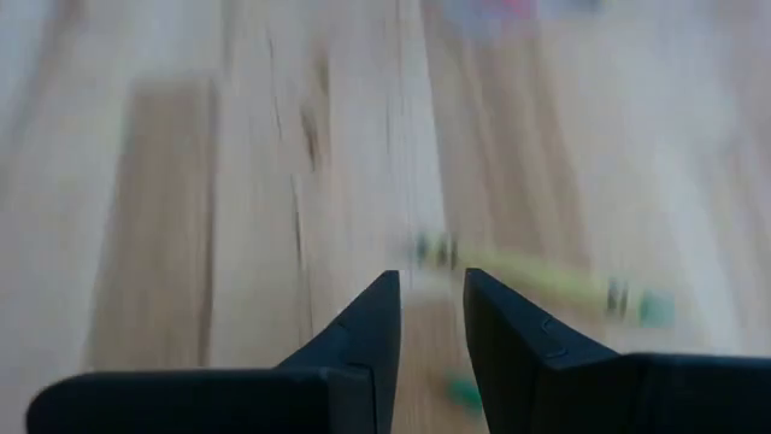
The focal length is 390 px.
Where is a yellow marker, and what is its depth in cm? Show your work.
Location: (608, 297)
Endpoints: (417, 245), (673, 315)
Span in pixels = √((673 − 417)² + (315 − 245)²) = 265 px
Physical span ≈ 9.5 cm
Depth = focal length × physical span / span in pixels = 390 × 9.5 / 265 = 14.0 cm
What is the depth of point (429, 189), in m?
0.15
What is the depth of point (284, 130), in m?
0.16
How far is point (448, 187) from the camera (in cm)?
15.3
